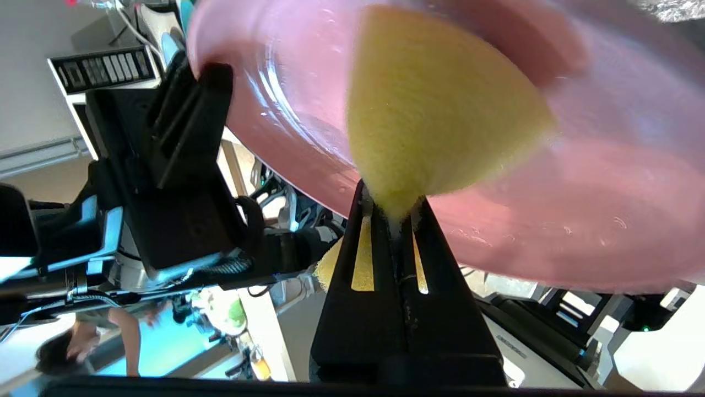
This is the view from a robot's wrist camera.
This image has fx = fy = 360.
In this image, the depth of pixel (88, 80) is roughly 40.4 inches.
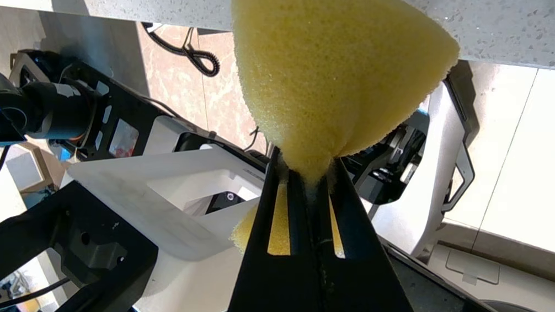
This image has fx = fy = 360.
In this image, the depth of pixel (162, 166) is roughly 13.7 inches.
